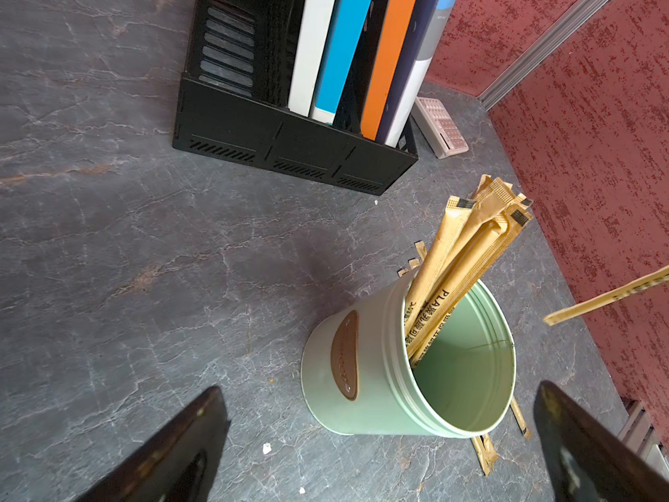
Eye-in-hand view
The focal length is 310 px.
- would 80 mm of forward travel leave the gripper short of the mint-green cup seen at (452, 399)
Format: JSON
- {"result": true}
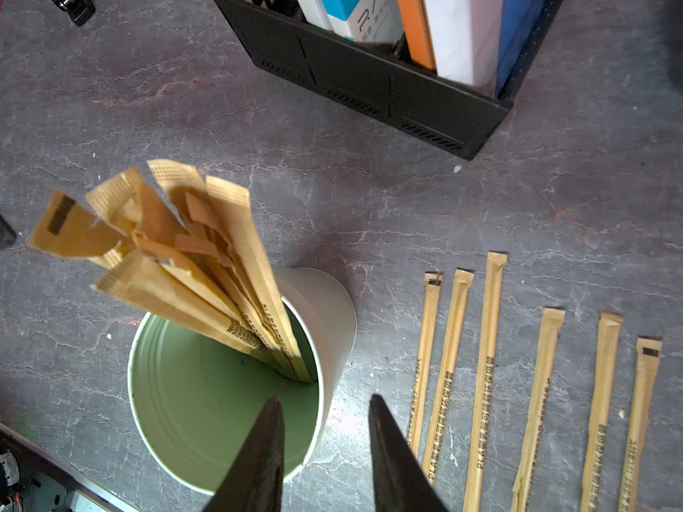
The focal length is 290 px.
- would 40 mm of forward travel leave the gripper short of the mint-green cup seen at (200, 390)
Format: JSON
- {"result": true}
